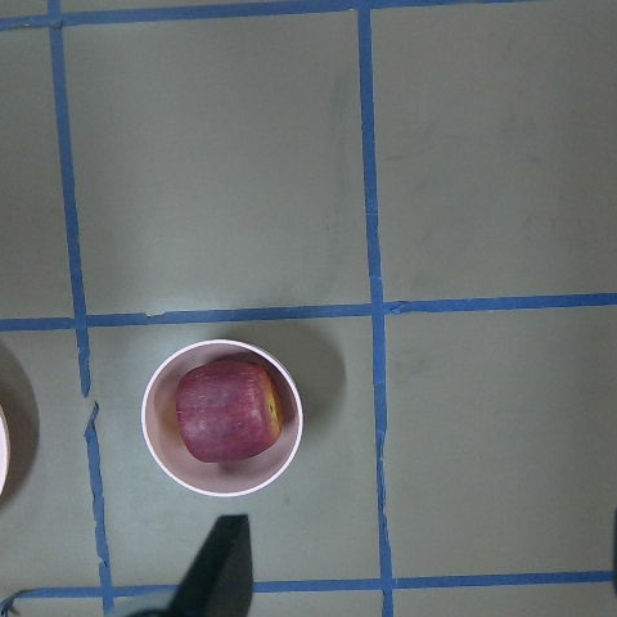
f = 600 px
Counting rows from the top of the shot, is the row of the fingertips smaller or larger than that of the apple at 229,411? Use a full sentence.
The row number is larger for the fingertips.
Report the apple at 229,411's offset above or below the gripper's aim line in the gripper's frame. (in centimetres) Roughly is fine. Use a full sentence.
The gripper's vertical error to the apple at 229,411, expressed in its own frame, is 4 cm down.
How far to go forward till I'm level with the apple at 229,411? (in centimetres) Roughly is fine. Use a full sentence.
In the gripper's forward direction, the gap from the tips to the apple at 229,411 measures 26 cm.
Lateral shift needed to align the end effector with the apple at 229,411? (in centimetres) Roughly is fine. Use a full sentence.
The arm's lateral step to align the jaws with the apple at 229,411 is 13 cm left.
